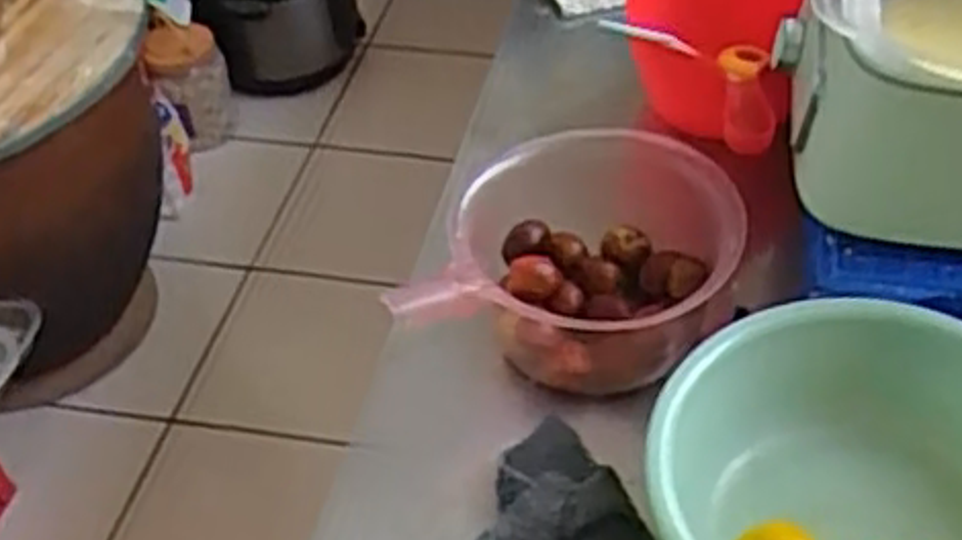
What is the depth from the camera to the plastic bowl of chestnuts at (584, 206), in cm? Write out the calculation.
Edges: (383, 296), (735, 293)
Physical size parallel to the image plane ≈ 21.7 cm
Size in pixels = sqrt((735 - 383)^2 + (296 - 293)^2) = 352 px
Focal length ≈ 1230 px
Depth = focal length * physical size / size in pixels = 1230 * 21.7 / 352 = 75.8 cm
